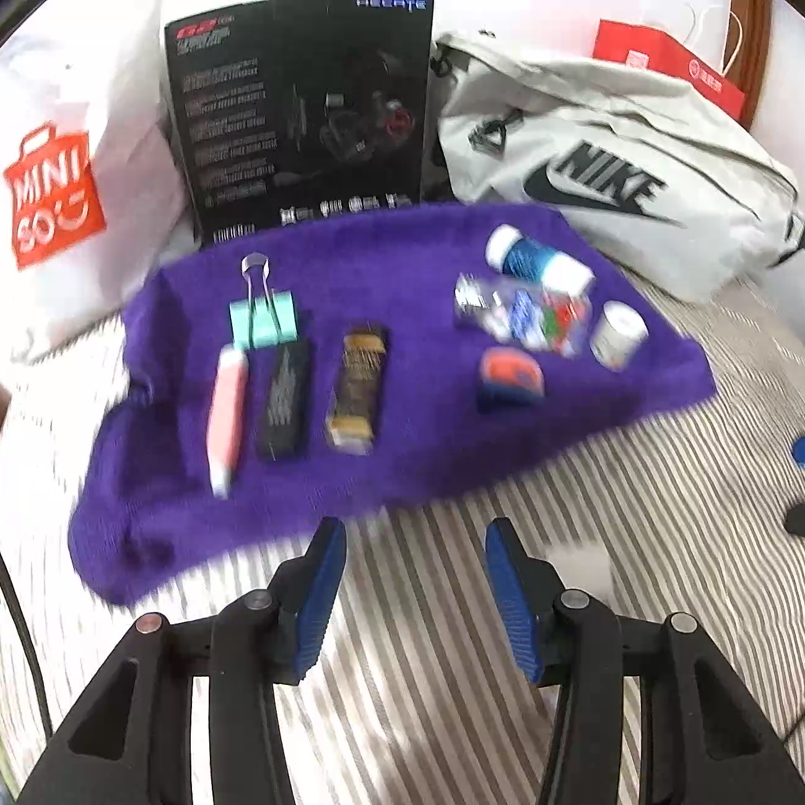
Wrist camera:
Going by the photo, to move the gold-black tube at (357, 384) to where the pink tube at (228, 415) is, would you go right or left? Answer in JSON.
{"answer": "left"}
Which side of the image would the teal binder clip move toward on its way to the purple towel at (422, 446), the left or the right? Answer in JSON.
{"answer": "right"}
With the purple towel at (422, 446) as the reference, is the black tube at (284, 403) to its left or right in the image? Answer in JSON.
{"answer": "left"}
